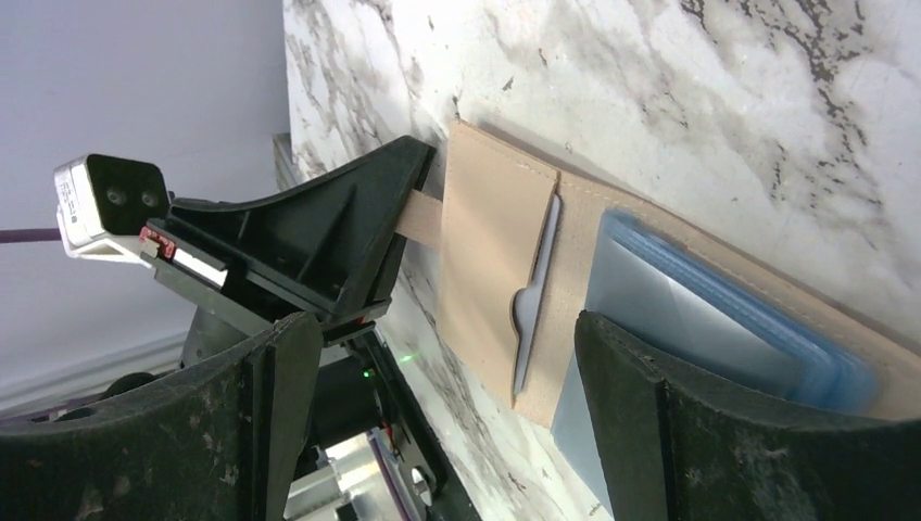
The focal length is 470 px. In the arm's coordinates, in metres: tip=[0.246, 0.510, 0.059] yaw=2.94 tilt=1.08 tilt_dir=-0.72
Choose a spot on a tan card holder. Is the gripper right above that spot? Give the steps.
Tan card holder: pixel (503, 183)
Going straight down, the gripper lands at: (537, 293)
Error right in the picture ≈ -0.017 m
Error up in the picture ≈ 0.036 m
Picture right, in the arm's axes = (cos(yaw), sin(yaw)) = (cos(2.94), sin(2.94)) = (-0.980, 0.200)
Picture up, in the arm's axes = (-sin(yaw), cos(yaw)) = (-0.200, -0.980)
Move = error right × picture right + error up × picture up = -0.017 × (-0.980, 0.200) + 0.036 × (-0.200, -0.980) = (0.009, -0.039) m
Goal = tip + move = (0.246, 0.510) + (0.009, -0.039) = (0.255, 0.471) m
Distance to move = √(0.009² + (-0.039)²) = 0.040 m
Lined up (within 0.02 m)? 0.040 ≥ 0.02, so no
